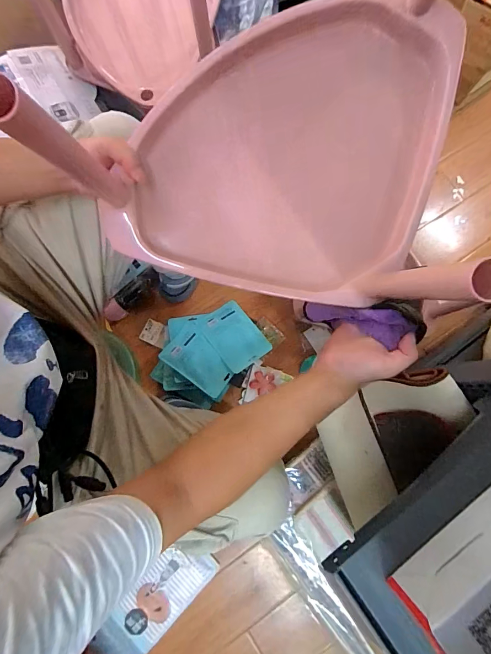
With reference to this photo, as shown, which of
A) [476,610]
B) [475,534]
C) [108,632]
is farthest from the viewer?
[108,632]

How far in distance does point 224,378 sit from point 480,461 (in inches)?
21.64

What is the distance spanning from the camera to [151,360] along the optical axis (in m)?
0.887

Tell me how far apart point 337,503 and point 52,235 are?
2.313ft

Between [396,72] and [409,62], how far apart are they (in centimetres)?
1.6

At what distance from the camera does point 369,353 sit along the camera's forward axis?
40.6cm

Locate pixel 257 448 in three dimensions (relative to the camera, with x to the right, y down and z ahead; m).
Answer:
(0.014, 0.141, 0.384)

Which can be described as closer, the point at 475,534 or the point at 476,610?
the point at 476,610

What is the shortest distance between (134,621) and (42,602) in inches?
30.34

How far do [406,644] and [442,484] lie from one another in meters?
0.175

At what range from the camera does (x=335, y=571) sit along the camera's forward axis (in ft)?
1.249

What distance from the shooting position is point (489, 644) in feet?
0.943

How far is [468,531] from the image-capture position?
359mm

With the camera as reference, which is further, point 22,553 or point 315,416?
point 315,416

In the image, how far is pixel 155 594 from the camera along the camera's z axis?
78.4 centimetres

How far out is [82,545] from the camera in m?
0.247

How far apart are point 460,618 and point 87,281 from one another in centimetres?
60.7

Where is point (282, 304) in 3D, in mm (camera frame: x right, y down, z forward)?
(103, -63, 921)

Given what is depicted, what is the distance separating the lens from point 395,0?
1.273 ft

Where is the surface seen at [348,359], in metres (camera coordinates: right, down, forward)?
(0.131, 0.041, 0.415)

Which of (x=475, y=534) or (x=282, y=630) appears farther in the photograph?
(x=282, y=630)

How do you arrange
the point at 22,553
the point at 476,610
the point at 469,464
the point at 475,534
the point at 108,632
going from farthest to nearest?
1. the point at 108,632
2. the point at 469,464
3. the point at 475,534
4. the point at 476,610
5. the point at 22,553

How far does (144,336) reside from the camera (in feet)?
2.948
